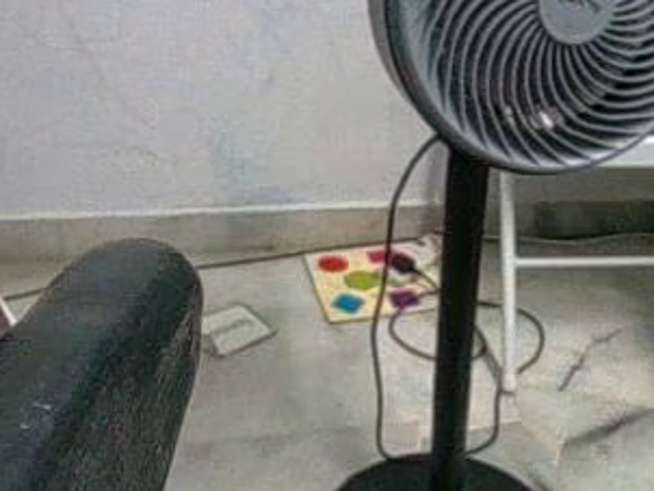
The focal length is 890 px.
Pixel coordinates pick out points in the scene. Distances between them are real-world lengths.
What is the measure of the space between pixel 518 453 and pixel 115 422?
1126 millimetres

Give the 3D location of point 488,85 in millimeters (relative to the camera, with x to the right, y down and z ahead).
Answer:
(112, -112, 606)

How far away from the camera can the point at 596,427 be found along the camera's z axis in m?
1.17

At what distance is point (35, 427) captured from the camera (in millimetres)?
65

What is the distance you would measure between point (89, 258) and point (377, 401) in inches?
45.23

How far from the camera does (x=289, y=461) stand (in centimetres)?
113.1

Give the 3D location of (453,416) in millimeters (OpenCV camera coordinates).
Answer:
(128, 172, 879)

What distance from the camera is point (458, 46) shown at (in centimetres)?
59.3

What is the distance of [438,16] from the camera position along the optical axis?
0.58 meters

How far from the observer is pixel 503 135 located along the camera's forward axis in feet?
2.04

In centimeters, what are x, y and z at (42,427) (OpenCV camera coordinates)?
(-2.0, 1.3, 6.5)

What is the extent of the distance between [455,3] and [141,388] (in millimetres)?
538

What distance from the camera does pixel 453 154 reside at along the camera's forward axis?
29.21 inches

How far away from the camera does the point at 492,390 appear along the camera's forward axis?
4.048 feet

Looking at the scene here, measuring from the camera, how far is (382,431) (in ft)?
3.84
